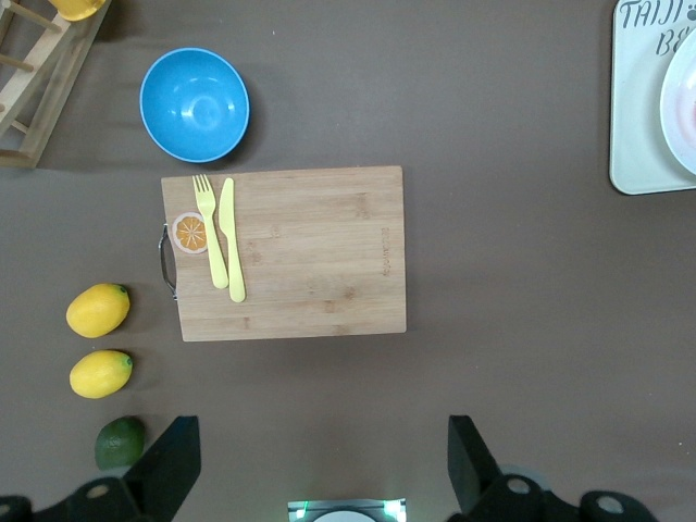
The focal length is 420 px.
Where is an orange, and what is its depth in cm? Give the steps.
Position in the image: (189, 231)
Edge pixels: (188, 212), (188, 252)
Apparent size = 252 - 212 = 40 px
True size ~ 5.6 cm
Depth = focal length * true size / apparent size = 420 * 5.6 / 40 = 58.8 cm
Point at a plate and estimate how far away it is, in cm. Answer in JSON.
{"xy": [678, 97], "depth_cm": 56.2}
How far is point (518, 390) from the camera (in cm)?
64.7
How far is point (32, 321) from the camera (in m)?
0.62
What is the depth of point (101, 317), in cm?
56.3
